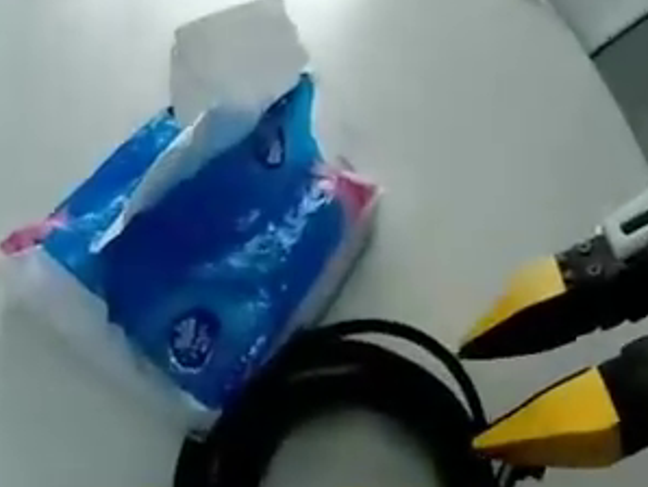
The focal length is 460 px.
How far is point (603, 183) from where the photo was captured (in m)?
0.325

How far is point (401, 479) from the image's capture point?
15.7cm

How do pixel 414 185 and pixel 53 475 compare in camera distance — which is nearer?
pixel 53 475

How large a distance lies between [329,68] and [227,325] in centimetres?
21.7

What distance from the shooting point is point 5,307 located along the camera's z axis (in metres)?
0.155

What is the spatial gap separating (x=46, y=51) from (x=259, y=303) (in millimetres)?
244

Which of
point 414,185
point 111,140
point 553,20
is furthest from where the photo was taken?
point 553,20

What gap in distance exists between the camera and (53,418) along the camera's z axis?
139 mm

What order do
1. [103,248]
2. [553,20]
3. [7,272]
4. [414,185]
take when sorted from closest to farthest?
[103,248] < [7,272] < [414,185] < [553,20]

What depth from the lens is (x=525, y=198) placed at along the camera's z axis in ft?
0.908

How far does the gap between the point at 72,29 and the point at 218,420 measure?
0.290m

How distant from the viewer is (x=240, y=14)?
0.151 meters

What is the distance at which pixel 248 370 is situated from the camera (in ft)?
0.466

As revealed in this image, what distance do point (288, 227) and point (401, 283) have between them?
6.9 centimetres

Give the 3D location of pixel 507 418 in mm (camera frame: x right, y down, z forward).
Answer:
(60, 54, 132)

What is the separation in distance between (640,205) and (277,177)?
14.3 cm

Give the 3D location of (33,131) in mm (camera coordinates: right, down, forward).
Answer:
(-155, -64, 209)

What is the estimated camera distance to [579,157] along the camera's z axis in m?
0.334

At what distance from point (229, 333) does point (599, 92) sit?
0.516 meters

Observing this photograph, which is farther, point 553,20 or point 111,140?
point 553,20

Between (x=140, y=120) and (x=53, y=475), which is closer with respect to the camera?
(x=53, y=475)

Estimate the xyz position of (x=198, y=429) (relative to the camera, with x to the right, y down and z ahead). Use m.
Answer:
(-0.040, 0.061, 0.138)

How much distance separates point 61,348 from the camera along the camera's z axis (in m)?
0.152
